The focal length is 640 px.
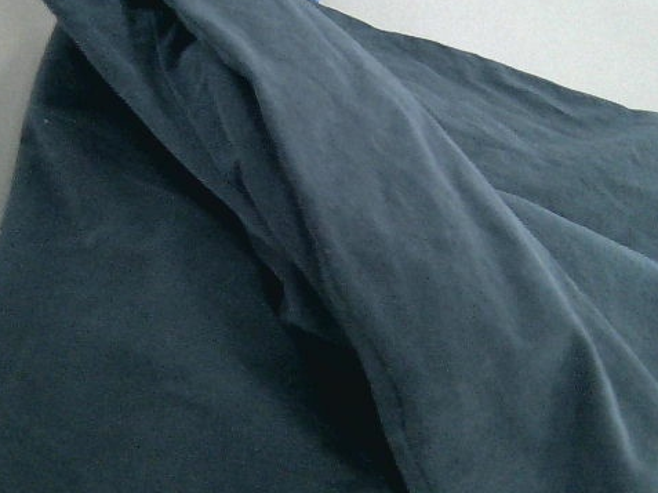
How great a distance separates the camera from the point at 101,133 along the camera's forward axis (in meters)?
0.245

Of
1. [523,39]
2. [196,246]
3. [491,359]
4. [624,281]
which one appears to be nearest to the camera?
[491,359]

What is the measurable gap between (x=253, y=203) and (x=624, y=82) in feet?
0.834

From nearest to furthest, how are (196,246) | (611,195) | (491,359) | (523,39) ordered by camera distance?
(491,359)
(196,246)
(611,195)
(523,39)

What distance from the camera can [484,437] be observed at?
0.183 meters

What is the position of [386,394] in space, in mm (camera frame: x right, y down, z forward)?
(16, 41, 181)

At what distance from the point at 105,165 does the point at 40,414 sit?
0.307 ft

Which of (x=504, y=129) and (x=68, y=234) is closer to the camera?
(x=68, y=234)

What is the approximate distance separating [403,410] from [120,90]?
142 mm

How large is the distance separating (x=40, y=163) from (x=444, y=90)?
0.616ft

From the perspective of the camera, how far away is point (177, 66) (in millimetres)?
216

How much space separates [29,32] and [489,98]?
218mm

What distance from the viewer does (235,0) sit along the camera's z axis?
20.5 centimetres

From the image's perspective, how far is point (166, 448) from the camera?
20.3 centimetres

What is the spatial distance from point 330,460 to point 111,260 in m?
0.102

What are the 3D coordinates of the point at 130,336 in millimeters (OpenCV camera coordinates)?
(-67, 30, 214)

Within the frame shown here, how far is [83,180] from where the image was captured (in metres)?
0.234

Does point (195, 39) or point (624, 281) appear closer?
point (195, 39)

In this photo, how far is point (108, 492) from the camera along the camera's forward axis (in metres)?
0.195

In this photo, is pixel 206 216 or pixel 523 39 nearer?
pixel 206 216

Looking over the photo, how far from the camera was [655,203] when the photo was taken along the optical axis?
0.306 metres

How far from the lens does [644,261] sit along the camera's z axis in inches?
10.99

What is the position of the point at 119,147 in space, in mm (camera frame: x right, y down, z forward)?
(-82, -39, 244)
